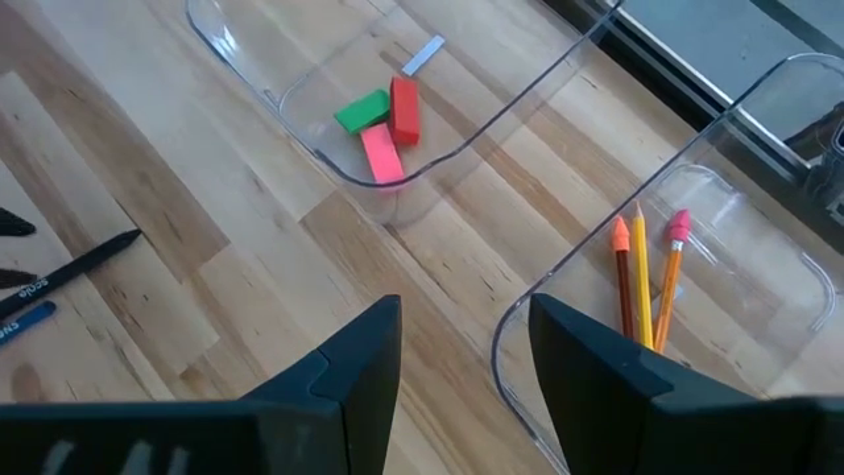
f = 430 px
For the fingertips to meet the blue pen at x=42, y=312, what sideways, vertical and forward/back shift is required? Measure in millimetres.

Left by 272mm, down by 90mm, forward by 154mm

